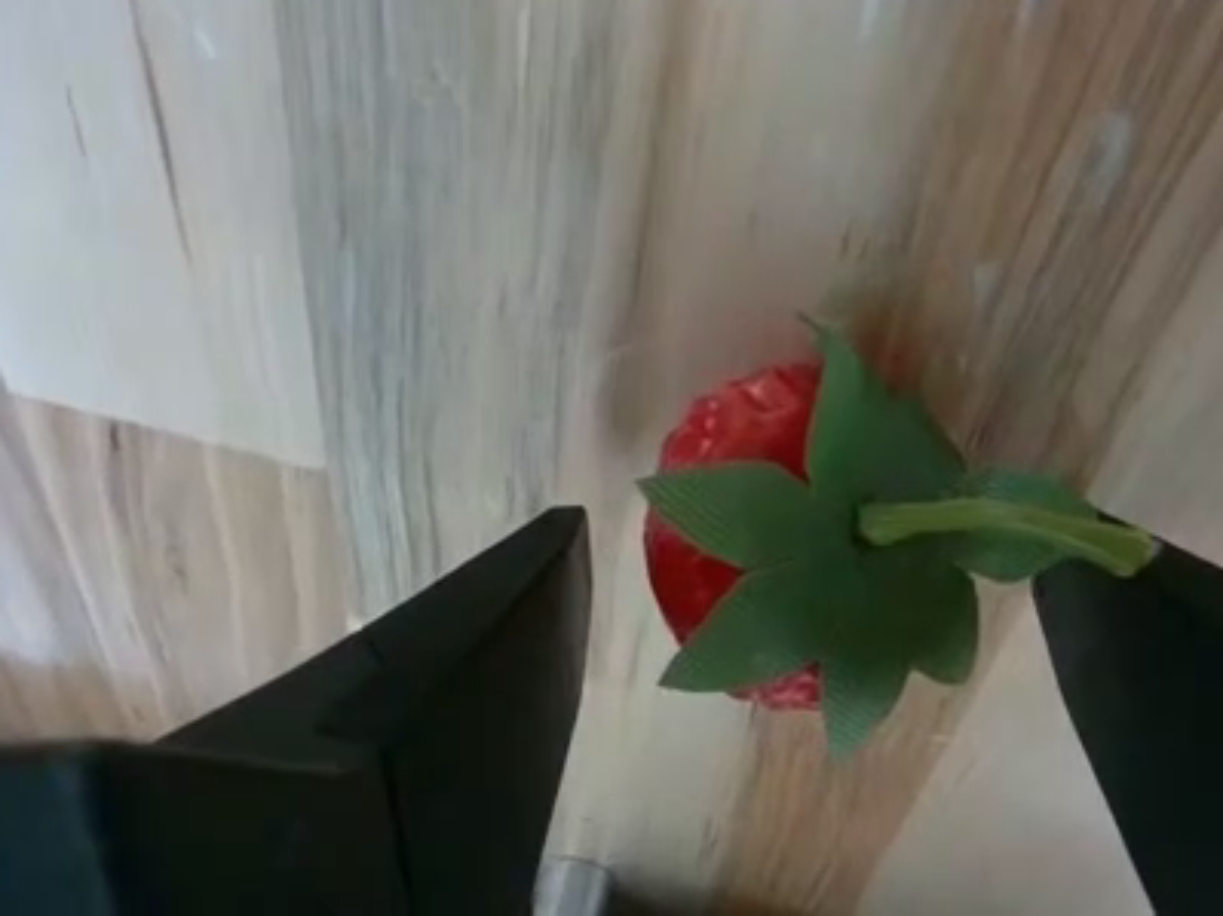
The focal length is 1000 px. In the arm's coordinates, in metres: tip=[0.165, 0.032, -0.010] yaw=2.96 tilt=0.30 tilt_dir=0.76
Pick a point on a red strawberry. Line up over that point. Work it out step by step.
Red strawberry: pixel (740, 534)
Spot straight below the gripper: (807, 548)
Gap right in the picture ~ -0.004 m
Gap up in the picture ~ 0.021 m
Picture right, in the arm's axes = (cos(yaw), sin(yaw)) = (cos(2.96), sin(2.96)) = (-0.984, 0.181)
Picture up, in the arm's axes = (-sin(yaw), cos(yaw)) = (-0.181, -0.984)
Move = gap right * picture right + gap up * picture up = -0.004 * (-0.984, 0.181) + 0.021 * (-0.181, -0.984) = (0.000, -0.021) m
New position = tip + move = (0.165, 0.032) + (0.000, -0.021) = (0.165, 0.011) m
Length of the move = sqrt(0.000**2 + (-0.021)**2) = 0.021 m
Lined up to begin with (within 0.02 m)? 0.021 >= 0.02, so no
